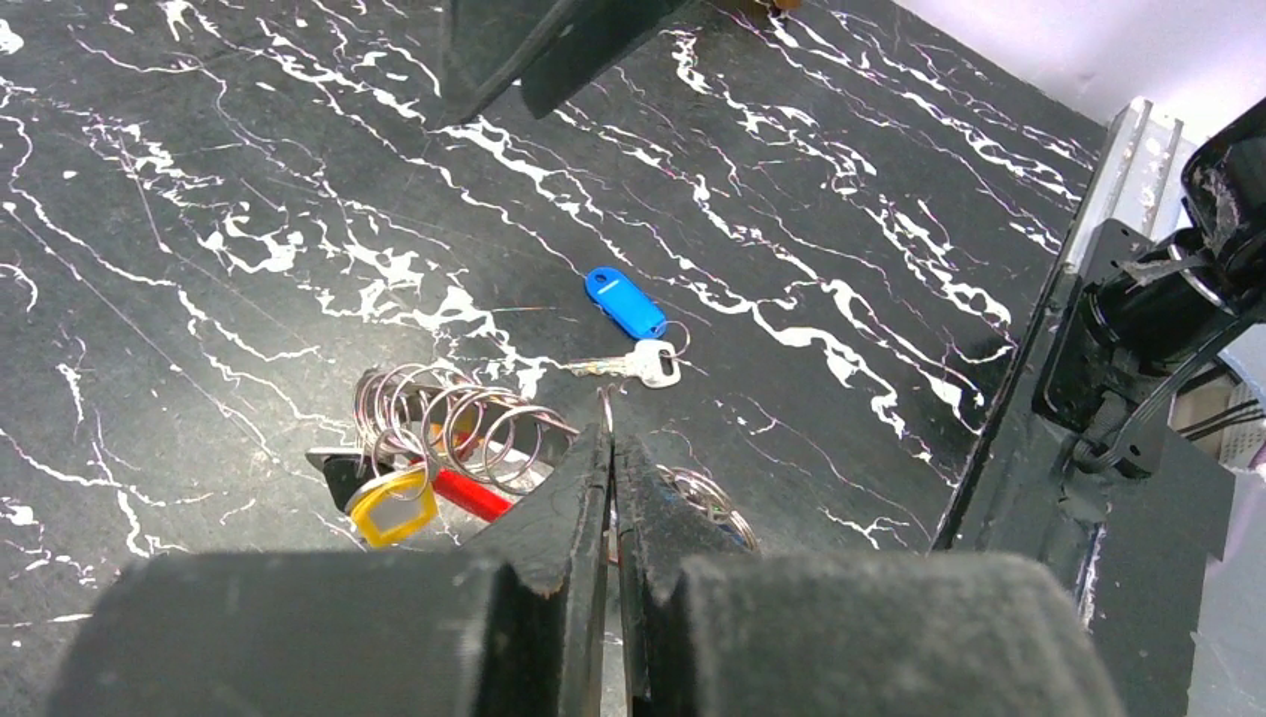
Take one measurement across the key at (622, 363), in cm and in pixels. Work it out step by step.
Actual size ≈ 5.2 cm
Edge pixels: (569, 363), (677, 363)
Size in the image = 677 - 569 = 108 px
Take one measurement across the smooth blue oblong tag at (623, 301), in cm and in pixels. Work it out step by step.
Actual size ≈ 4.8 cm
Edge pixels: (592, 272), (659, 335)
Size in the image = √((659 - 592)² + (335 - 272)²) = 92 px
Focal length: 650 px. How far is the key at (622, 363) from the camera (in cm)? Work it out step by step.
Distance from the camera = focal length × actual size / size in the image = 650 × 5.2 / 108 = 31.3 cm
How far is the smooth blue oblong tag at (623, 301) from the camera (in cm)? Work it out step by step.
Distance from the camera = focal length × actual size / size in the image = 650 × 4.8 / 92 = 33.9 cm
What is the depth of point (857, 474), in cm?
30.6
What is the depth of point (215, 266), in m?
0.285
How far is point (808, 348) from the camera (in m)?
0.337
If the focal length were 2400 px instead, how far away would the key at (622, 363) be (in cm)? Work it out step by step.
Distance from the camera = focal length × actual size / size in the image = 2400 × 5.2 / 108 = 115.6 cm
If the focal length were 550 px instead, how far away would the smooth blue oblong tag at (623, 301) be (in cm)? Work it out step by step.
Distance from the camera = focal length × actual size / size in the image = 550 × 4.8 / 92 = 28.7 cm
